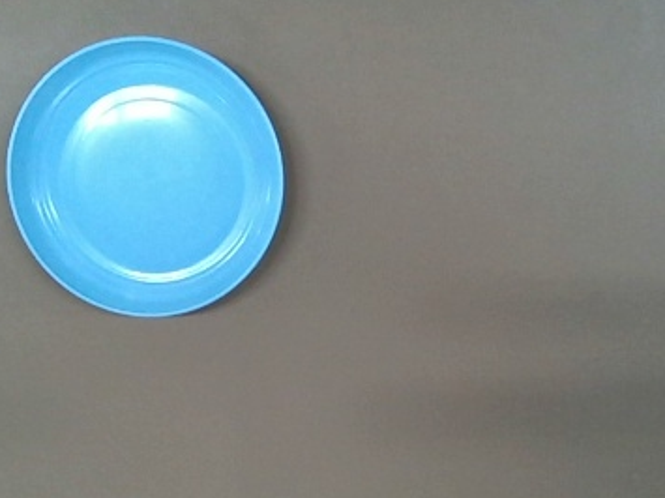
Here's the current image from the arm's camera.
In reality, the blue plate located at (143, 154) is 7.7 inches wide.
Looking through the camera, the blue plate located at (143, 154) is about 20.7 inches away.
